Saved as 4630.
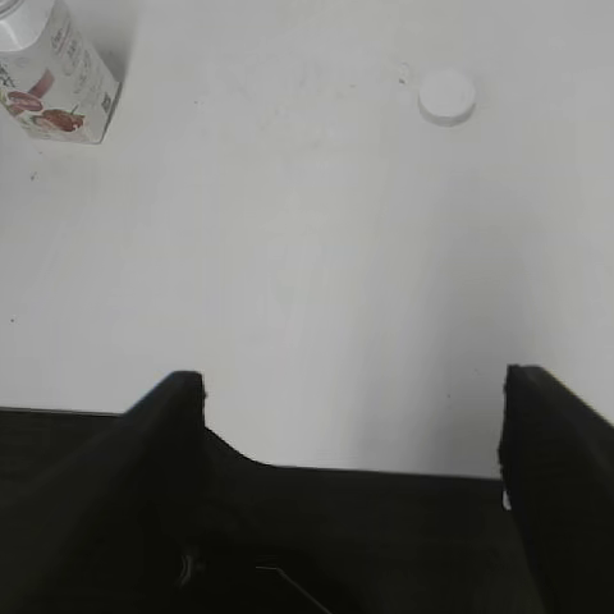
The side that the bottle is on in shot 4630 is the left.
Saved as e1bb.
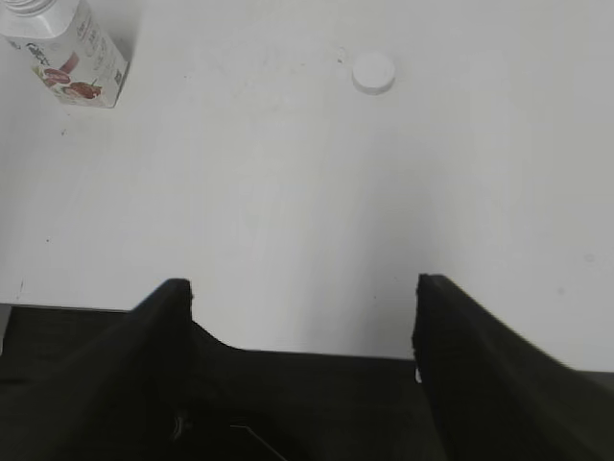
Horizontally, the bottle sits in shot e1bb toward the left.
